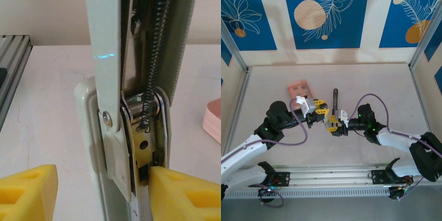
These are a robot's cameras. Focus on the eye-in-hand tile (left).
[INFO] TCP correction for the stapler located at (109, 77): 2 mm to the right, 49 mm up
